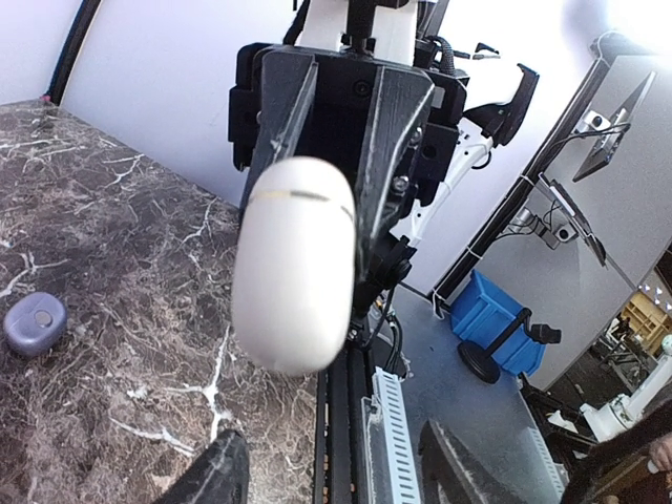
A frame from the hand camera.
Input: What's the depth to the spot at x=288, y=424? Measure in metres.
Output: around 0.322m
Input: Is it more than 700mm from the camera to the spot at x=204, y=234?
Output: no
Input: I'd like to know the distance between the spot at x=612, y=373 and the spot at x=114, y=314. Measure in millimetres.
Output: around 6088mm
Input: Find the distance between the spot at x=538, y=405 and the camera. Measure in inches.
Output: around 25.5in
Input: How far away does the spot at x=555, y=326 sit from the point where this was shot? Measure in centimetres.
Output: around 108.5cm
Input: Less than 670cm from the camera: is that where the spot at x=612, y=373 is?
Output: yes
